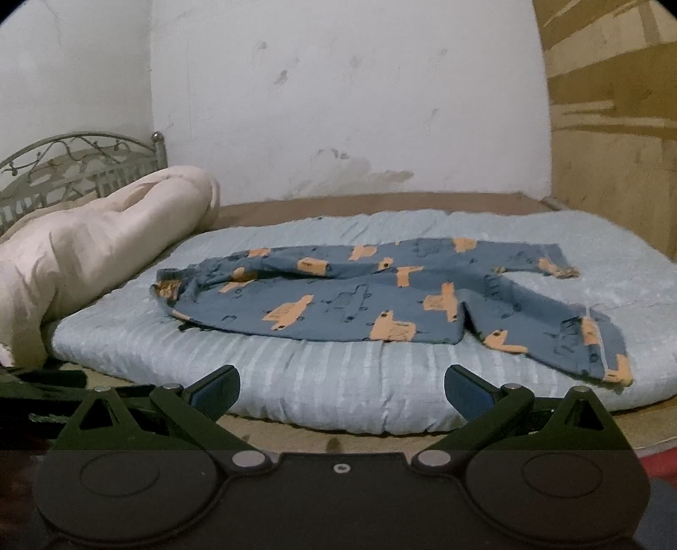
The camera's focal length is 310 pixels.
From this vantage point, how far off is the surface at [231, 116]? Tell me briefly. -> In camera coordinates, the surface at [231, 116] has a depth of 1.56 metres.
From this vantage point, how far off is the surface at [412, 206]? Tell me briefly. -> In camera coordinates, the surface at [412, 206] has a depth of 1.21 metres.
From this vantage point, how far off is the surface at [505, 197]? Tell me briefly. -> In camera coordinates, the surface at [505, 197] has a depth of 1.28 metres.
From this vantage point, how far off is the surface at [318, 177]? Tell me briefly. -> In camera coordinates, the surface at [318, 177] has a depth of 1.62 metres.
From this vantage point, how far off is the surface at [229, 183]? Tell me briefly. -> In camera coordinates, the surface at [229, 183] has a depth of 1.75 metres.
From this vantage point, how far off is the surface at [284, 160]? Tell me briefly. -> In camera coordinates, the surface at [284, 160] has a depth of 1.62 metres.
